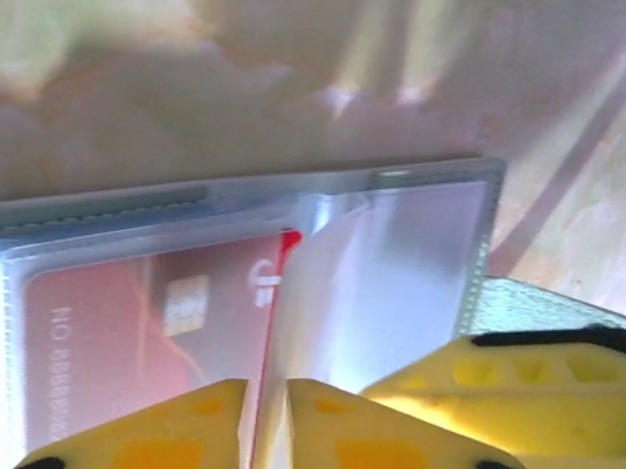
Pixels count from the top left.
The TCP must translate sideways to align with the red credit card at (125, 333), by 2.4 centimetres left.
